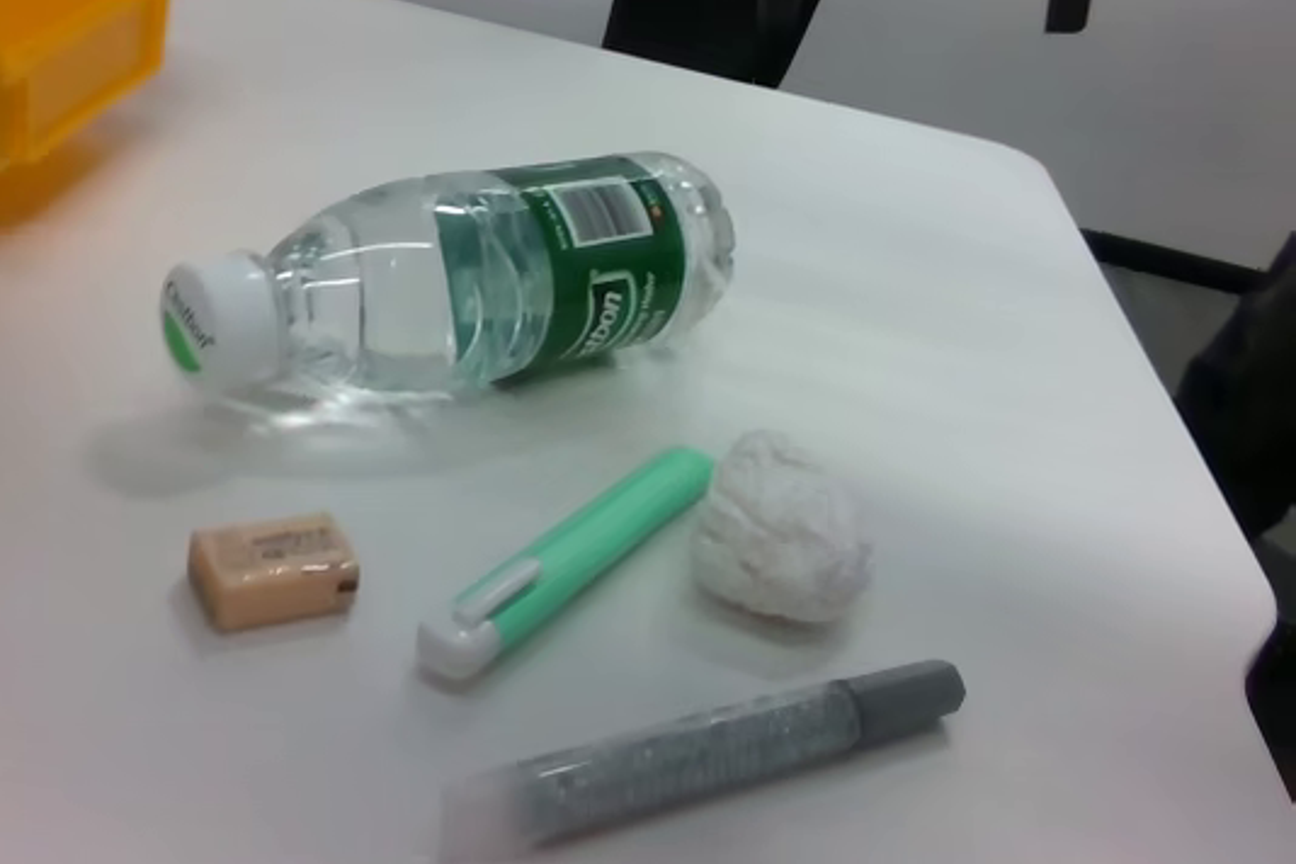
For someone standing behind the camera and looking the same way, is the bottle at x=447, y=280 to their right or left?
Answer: left
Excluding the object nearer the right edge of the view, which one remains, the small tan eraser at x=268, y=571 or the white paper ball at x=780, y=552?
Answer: the small tan eraser
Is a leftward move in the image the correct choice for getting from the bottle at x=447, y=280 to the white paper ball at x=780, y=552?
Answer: no
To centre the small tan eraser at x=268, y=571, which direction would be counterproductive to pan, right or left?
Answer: right
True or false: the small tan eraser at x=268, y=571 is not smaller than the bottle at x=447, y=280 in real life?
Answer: false
